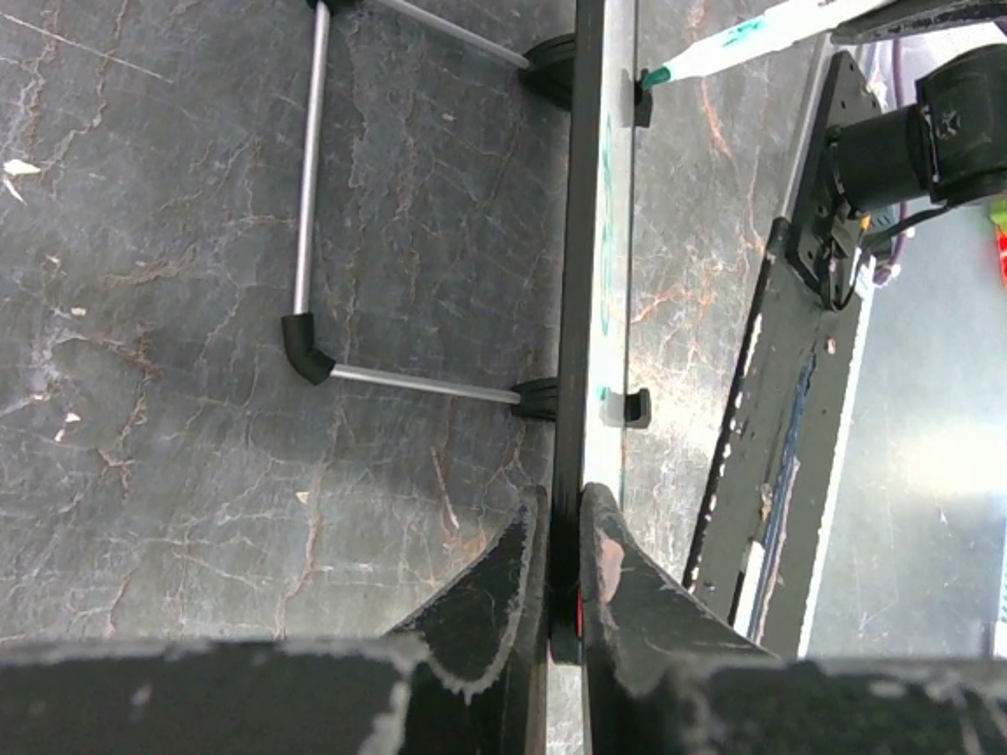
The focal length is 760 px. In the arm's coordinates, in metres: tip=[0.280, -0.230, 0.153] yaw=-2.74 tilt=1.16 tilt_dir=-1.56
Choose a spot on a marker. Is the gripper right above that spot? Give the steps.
Marker: pixel (787, 21)
Going straight down, the gripper lands at: (284, 505)
Gap right in the image ≈ 0.052 m
Gap up in the image ≈ 0.115 m
Image right, in the arm's axes = (cos(yaw), sin(yaw)) = (cos(-2.74), sin(-2.74)) = (-0.920, -0.391)
Image up, in the arm's axes = (-sin(yaw), cos(yaw)) = (0.391, -0.920)
Move = gap right · image right + gap up · image up = 0.052 · (-0.920, -0.391) + 0.115 · (0.391, -0.920) = (-0.003, -0.126) m
Target = tip + move = (0.280, -0.230) + (-0.003, -0.126) = (0.277, -0.356) m
Length of the move = √((-0.003)² + (-0.126)²) = 0.126 m
Lined up (within 0.02 m)? 0.126 ≥ 0.02, so no
